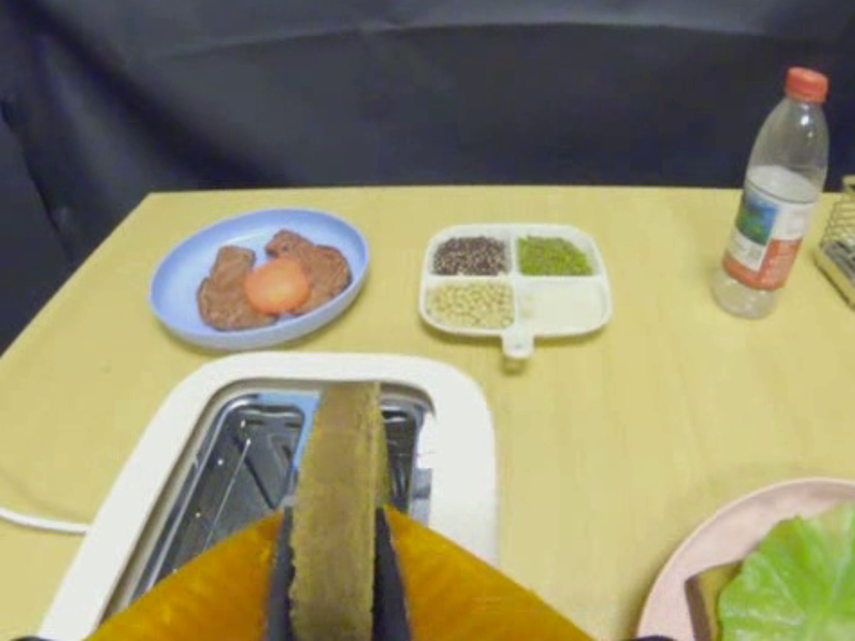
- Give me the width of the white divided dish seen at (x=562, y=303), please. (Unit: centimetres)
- 17 cm
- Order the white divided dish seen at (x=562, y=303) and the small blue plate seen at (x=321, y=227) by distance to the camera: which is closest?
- the white divided dish
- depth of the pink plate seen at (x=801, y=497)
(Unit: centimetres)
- 24 cm
